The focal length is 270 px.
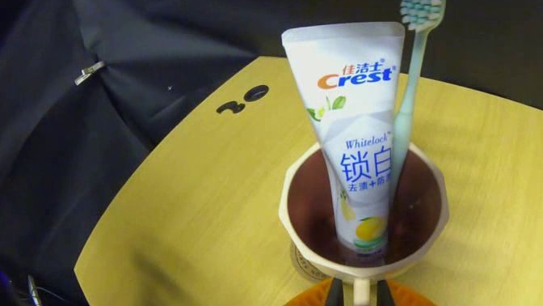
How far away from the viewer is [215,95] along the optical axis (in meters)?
0.607

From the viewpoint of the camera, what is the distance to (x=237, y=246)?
0.308 m

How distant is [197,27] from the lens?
53.2cm

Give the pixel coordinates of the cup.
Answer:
(364, 262)

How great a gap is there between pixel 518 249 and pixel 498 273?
0.115 ft

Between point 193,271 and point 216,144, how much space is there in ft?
0.820

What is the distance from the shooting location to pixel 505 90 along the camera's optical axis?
0.789ft

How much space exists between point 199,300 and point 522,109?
535mm

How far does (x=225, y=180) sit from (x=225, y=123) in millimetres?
153

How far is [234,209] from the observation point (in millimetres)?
349

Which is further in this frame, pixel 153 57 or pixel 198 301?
pixel 153 57

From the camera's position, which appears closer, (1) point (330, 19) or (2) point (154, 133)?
(1) point (330, 19)

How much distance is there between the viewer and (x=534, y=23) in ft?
0.424

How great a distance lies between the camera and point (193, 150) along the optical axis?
49.8 cm

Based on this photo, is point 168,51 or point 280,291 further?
point 168,51

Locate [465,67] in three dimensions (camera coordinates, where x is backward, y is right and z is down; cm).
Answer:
(-26.2, 25.1, -14.0)

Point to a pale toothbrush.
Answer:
(414, 52)

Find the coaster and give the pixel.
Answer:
(300, 263)

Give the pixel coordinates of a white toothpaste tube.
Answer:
[355, 108]

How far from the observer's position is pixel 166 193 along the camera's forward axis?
18.03 inches

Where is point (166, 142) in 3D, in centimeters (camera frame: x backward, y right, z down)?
(-58.3, -25.2, -2.8)
